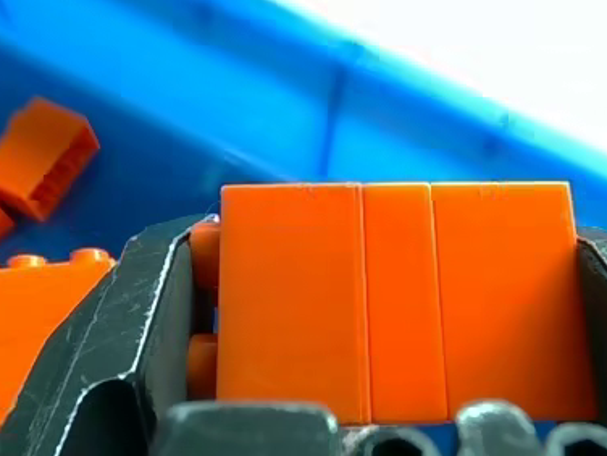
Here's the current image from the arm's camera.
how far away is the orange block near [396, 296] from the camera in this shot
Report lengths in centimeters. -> 8.3 centimeters
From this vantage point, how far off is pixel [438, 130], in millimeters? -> 146 millimeters
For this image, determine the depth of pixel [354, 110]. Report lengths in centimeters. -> 15.5 centimeters
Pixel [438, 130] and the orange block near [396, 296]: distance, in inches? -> 2.9 inches
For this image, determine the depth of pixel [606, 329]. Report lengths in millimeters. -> 76 millimeters
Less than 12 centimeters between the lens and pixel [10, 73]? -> no
